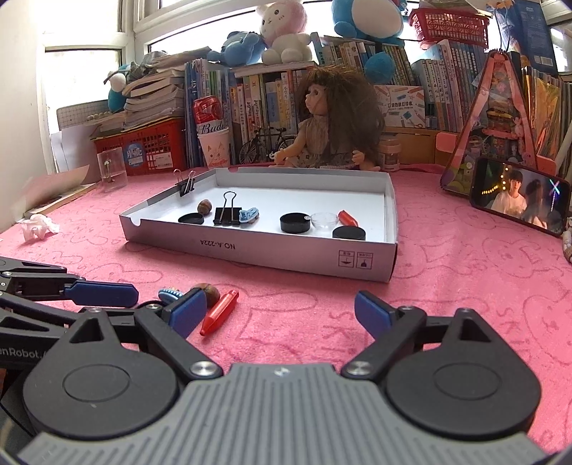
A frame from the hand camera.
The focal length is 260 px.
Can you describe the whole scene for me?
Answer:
A dark gripper reaches over a pink surface where a shallow white tray holds a few small items, with a few more lying outside it. Behind the tray are a long-haired doll, rows of books, red baskets and some stuffed toys in front of a bright window. A phone-like screen showing people stands on the right.
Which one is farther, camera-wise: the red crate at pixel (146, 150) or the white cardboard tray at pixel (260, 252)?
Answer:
Between the red crate at pixel (146, 150) and the white cardboard tray at pixel (260, 252), the greater distance from the camera belongs to the red crate.
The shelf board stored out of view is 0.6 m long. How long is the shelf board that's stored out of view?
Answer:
The shelf board is 0.6 m long.
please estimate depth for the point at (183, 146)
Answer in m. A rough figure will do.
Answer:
The camera sees the point at (183, 146) at a depth of 0.67 m.
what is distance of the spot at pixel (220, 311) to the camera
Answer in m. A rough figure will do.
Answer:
The z-distance from the camera to the spot at pixel (220, 311) is 0.17 m.
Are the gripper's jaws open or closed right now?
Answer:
The gripper is open, with a clear gap between its two dark fingertips.
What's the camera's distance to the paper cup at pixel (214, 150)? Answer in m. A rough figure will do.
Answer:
The range from the camera to the paper cup at pixel (214, 150) is 0.59 m.
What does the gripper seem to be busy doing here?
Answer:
It seems to be sorting small odds and ends between the pink surface and the white tray.
